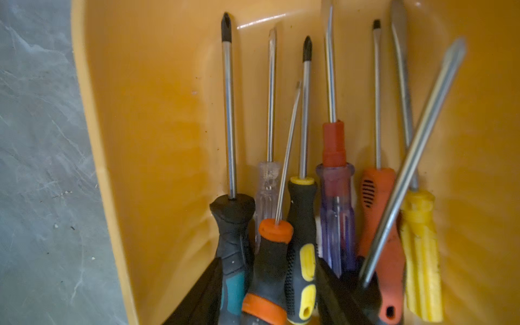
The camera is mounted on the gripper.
Q: Need the left-right offset of the black-and-yellow screwdriver at <300, 281> wrt the fingertips. Answer in m.
A: Right: 0.022 m.
Q: Camera-to-black-and-yellow screwdriver at <300, 281> range (m)?
A: 0.105 m.
